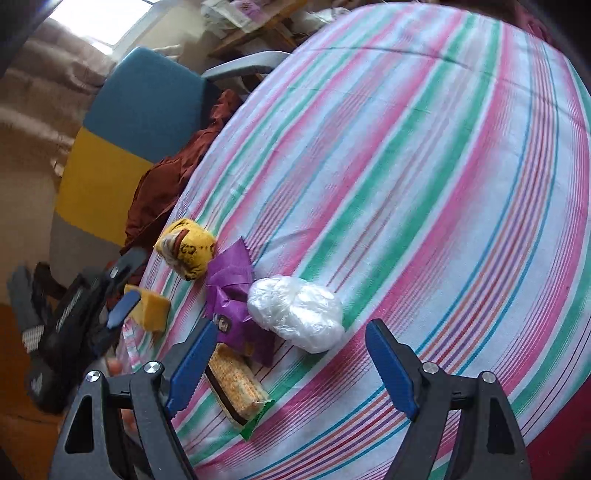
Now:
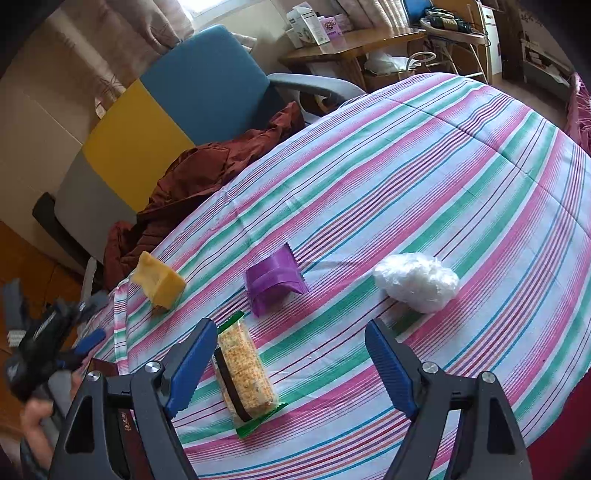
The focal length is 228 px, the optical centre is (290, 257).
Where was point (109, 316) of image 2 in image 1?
[125, 353]
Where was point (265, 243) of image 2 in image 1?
[221, 239]
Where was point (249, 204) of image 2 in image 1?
[202, 206]
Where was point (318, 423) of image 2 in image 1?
[311, 415]
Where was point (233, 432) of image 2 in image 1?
[243, 436]
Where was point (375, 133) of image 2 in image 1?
[302, 88]
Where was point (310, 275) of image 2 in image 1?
[265, 259]
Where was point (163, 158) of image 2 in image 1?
[131, 189]
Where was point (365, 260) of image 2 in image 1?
[316, 223]
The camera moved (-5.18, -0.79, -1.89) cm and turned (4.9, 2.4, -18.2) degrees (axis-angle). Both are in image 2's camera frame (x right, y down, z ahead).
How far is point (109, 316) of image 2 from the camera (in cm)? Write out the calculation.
In image 1: (125, 353)
Lens distortion: too large to triangulate
Depth ≈ 38.9 cm
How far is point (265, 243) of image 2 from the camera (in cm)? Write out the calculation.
In image 1: (221, 239)
Lens distortion: small
Corrected for the turn = (221, 239) rotated by (-4.9, -2.4, 18.2) degrees = (217, 236)
Parallax in x = 217 - 265 = -48 px
Pixels from centre = 217 - 290 = -73 px
Depth = (focal length · move right - pixels from centre · move ahead) / parallax = (228 · (-5.18) - (-73) · (-1.89)) / (-48) = (-1181.04 - 137.97) / (-48) = -1319.01 / (-48) = 27.5 cm
